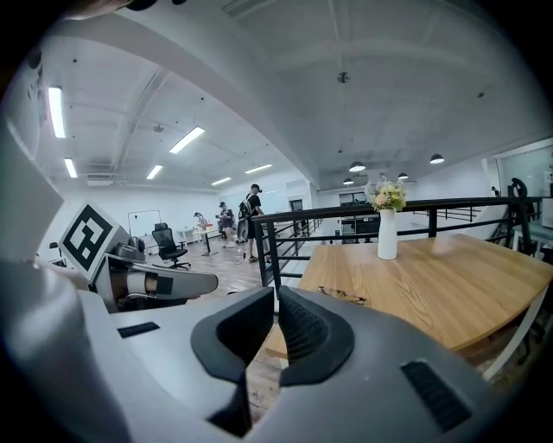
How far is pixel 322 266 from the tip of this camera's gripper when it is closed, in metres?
0.525

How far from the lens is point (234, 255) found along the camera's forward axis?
11.289 ft

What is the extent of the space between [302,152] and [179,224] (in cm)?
527.7

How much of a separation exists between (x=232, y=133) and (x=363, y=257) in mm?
4349

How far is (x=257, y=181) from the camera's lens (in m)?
5.642

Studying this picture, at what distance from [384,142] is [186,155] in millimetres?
6888

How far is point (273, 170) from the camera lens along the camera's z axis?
544.7cm

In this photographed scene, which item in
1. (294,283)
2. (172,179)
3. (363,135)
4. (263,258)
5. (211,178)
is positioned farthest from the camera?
(211,178)

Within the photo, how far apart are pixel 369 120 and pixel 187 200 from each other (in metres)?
7.105

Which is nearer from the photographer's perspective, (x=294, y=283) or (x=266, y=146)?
(x=294, y=283)

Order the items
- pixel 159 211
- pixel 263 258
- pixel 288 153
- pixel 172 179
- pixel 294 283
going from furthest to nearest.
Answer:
pixel 172 179
pixel 159 211
pixel 288 153
pixel 294 283
pixel 263 258

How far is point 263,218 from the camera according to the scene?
3.928ft

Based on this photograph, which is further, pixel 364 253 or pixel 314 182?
pixel 314 182

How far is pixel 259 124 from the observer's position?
140.0cm

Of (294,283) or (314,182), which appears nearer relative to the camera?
(294,283)

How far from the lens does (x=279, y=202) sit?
18.075 ft

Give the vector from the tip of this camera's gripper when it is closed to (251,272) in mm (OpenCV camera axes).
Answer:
(-484, 878, 2250)

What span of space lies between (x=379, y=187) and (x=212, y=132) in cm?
422.1

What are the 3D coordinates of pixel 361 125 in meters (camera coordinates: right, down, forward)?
(2.344, -2.716, 2.775)

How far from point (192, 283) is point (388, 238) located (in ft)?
2.338

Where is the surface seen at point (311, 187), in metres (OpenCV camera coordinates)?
(1.480, -1.565, 5.523)

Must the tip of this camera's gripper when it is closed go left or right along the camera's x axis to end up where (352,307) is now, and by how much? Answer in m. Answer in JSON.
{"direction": "right", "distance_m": 0.051}

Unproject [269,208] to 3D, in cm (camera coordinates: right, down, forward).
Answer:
(-37.0, -59.4, 551.1)

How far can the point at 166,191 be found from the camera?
419.9cm

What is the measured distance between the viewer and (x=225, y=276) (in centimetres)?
222.0

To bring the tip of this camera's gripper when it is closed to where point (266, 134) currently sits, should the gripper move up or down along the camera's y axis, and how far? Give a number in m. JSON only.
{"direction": "up", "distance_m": 1.316}

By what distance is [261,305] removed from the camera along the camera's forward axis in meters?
0.085
